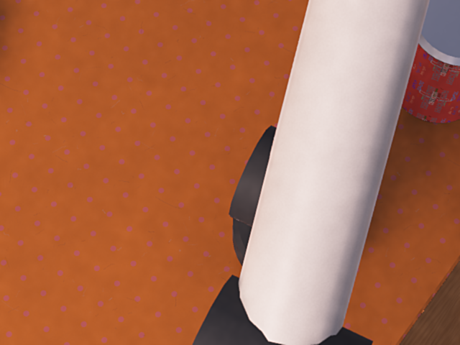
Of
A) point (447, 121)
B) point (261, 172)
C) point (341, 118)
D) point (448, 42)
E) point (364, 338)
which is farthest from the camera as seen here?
point (447, 121)

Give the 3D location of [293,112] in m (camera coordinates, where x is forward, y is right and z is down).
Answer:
(0.535, 0.029, -0.027)

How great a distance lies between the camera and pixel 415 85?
0.883 m

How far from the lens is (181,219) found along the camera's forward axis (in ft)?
2.948

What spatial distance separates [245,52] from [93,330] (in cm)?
25.2

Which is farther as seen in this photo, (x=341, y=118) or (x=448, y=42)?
(x=448, y=42)

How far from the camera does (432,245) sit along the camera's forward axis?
89.3cm

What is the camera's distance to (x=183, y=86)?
93.7 centimetres

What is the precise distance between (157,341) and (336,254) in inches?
13.96

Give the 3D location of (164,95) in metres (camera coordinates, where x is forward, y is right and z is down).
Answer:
(0.934, -0.051, -0.060)

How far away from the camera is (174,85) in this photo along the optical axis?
937 mm

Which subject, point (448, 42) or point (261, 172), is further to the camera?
point (448, 42)

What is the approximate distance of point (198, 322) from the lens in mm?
871

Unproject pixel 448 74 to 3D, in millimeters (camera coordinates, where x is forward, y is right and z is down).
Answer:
(843, 155, -70)

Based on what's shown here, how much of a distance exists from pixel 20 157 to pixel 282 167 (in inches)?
16.53

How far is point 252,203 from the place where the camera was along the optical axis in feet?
2.559

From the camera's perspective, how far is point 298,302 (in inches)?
21.16

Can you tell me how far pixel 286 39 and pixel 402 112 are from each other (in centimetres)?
11.0

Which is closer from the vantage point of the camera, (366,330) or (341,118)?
(341,118)

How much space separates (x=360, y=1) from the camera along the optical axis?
0.515m

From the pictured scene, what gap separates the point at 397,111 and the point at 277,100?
397 mm

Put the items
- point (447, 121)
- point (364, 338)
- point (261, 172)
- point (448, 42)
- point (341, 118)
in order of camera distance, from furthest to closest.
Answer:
point (447, 121) > point (448, 42) > point (261, 172) > point (364, 338) > point (341, 118)

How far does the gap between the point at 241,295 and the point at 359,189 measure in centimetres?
7.6
